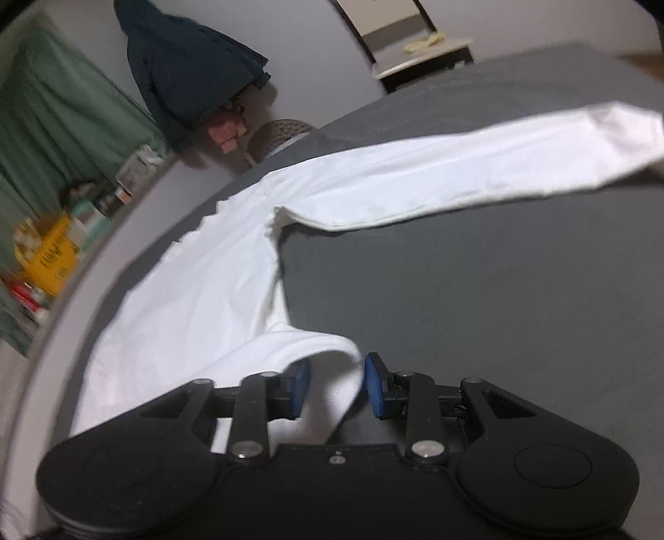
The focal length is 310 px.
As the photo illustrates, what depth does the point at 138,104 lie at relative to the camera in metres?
1.051

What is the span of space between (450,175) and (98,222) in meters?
1.466

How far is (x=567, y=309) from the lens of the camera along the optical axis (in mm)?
156

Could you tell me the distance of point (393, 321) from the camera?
0.737ft

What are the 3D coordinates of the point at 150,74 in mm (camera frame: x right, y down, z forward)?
(-837, -944, 924)

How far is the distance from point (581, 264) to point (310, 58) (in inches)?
64.91

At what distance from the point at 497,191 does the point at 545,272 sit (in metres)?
0.090

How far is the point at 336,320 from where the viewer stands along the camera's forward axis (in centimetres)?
25.4

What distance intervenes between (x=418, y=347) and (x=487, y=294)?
6.0cm

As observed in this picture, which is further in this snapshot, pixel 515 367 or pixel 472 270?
pixel 472 270

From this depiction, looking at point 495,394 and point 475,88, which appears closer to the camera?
point 495,394

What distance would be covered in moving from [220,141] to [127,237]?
627 mm

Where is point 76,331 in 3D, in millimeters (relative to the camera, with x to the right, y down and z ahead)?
(-890, 149, 747)

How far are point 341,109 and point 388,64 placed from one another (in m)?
0.498

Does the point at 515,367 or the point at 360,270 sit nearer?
the point at 515,367

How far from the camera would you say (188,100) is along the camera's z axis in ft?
3.533

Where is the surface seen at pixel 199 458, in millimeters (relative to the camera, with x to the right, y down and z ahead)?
(-28, 35, 51)

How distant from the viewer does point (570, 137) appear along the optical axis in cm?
21.5

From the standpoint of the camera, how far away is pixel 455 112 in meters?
0.350

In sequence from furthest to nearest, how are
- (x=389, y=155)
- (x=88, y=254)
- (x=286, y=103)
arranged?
(x=286, y=103) > (x=88, y=254) > (x=389, y=155)

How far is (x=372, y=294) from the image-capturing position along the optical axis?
251 mm

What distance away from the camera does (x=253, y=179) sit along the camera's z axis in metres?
0.598

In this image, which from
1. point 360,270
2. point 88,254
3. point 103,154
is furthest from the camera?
point 103,154
